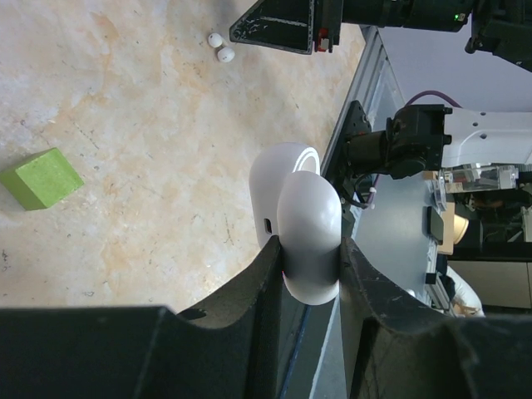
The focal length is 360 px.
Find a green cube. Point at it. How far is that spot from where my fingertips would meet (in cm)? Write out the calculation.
Where the fingertips would meet: at (312, 246), depth ≈ 14.9 cm
Green cube: at (41, 179), depth ≈ 19.2 cm
Forward = object depth − fingertip depth = 19.2 − 14.9 = 4.3 cm
Right of the fingertips ≈ -14.7 cm
Down from the fingertips ≈ -3.0 cm
Total distance = √(forward² + right² + down²) = √(4.3² + (-14.7)² + (-3.0)²) = 15.6 cm
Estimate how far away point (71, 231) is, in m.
0.226
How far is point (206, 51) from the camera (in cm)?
33.2
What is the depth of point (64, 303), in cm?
22.0
